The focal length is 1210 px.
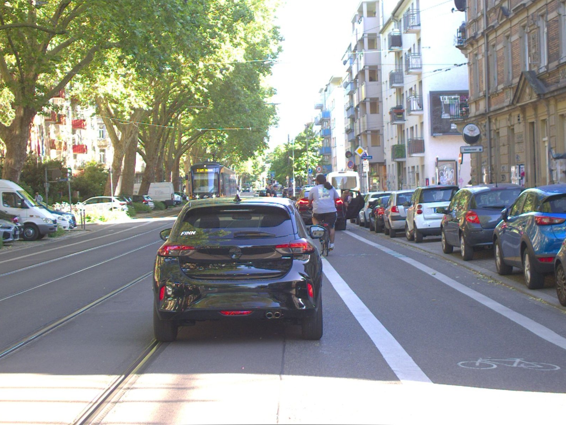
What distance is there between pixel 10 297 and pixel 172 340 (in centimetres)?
773

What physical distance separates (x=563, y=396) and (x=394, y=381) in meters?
1.38

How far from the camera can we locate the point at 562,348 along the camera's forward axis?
40.4 feet

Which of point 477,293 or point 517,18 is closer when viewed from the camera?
point 477,293

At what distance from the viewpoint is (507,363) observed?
11.0 metres

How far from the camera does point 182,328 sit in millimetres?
11865

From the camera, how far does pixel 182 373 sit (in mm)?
10174

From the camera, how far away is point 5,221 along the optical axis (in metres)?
43.2

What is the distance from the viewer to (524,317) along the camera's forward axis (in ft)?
49.5

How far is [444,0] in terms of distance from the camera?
75780 millimetres

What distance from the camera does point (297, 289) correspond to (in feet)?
37.2

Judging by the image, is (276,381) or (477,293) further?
(477,293)

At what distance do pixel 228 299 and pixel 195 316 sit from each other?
1.22 ft

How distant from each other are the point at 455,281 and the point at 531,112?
92.2ft

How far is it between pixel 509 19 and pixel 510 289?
33593mm

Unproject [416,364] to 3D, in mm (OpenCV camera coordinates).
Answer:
(1187, 1342, 10794)

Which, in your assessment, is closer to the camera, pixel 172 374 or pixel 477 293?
pixel 172 374

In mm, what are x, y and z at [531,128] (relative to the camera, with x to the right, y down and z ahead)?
(9928, -3350, 48439)

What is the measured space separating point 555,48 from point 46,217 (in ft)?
68.3

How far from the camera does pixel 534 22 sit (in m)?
47.2

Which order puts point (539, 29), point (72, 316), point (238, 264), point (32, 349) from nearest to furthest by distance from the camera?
point (238, 264), point (32, 349), point (72, 316), point (539, 29)

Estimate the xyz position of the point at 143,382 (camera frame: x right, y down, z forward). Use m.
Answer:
(-1.14, 1.38, 9.90)

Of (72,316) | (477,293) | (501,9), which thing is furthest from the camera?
(501,9)
